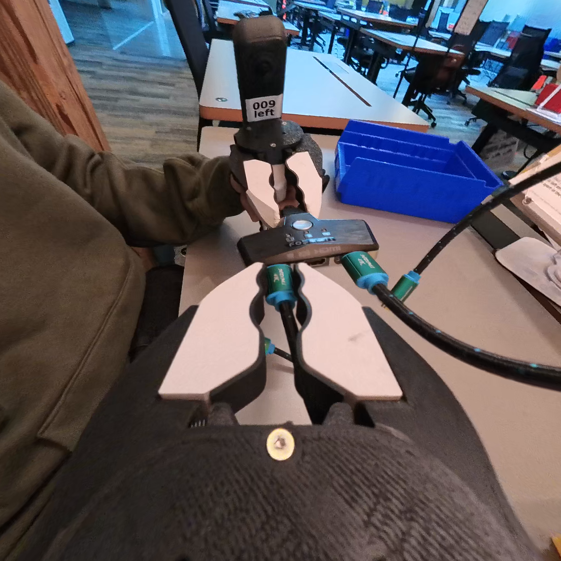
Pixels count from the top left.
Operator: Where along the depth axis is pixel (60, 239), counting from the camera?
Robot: I'd say 24.1 cm.
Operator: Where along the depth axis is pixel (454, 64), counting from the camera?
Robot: I'd say 265.0 cm.
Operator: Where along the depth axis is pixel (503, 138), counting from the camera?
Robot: I'd say 207.1 cm.
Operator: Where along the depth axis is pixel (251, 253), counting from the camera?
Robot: I'd say 15.6 cm.
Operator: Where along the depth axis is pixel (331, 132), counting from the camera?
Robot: I'd say 79.4 cm.
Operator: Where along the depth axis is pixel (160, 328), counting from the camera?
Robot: I'd say 31.5 cm.
